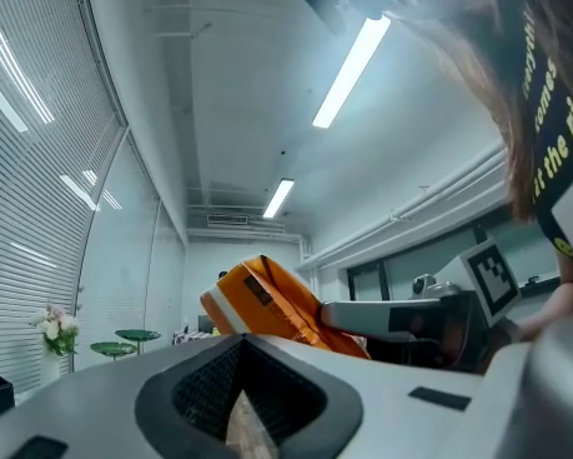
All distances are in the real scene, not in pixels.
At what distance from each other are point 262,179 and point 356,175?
1.71 metres

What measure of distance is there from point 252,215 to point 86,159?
11.723ft

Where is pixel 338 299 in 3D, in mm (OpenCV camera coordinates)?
(1110, 1406, 3761)

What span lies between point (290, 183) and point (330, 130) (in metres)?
0.94

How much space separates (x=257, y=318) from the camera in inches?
5.98

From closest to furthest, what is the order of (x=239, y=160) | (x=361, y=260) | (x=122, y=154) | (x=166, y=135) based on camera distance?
(x=122, y=154), (x=166, y=135), (x=239, y=160), (x=361, y=260)

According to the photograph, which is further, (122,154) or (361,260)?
(361,260)

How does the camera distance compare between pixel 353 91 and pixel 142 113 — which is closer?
pixel 142 113

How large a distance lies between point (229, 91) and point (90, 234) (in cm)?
201.6

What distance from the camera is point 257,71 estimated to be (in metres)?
1.70

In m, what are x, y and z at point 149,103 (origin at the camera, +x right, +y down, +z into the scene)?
(-1.155, -1.186, 1.239)

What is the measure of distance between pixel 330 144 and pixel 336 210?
1.54m

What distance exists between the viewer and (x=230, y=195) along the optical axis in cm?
375.8

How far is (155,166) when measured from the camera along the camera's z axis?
1631 mm

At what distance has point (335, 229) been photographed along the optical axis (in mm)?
3983

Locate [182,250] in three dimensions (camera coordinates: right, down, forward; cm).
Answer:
(-209.2, 42.0, 342.1)

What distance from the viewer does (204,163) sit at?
278.8cm

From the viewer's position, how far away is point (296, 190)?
384.6 centimetres

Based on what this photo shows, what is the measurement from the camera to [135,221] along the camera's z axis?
4.254 feet

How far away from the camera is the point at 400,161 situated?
2785 mm

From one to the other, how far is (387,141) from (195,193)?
3.50m

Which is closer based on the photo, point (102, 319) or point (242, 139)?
point (102, 319)

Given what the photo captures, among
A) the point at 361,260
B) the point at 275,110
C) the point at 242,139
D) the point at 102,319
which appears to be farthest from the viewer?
the point at 361,260
